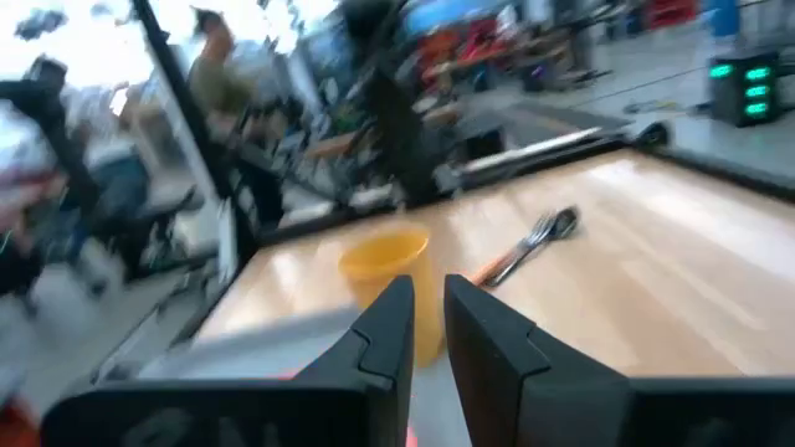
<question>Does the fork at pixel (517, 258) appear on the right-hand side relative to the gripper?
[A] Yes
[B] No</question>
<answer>A</answer>
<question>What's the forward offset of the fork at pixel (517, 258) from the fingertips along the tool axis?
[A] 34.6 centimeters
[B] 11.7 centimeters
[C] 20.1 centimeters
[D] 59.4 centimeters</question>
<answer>A</answer>
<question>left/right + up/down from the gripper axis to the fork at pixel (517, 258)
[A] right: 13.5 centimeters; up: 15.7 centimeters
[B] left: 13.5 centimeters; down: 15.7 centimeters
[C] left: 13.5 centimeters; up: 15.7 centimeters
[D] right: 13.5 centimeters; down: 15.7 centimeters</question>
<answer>D</answer>
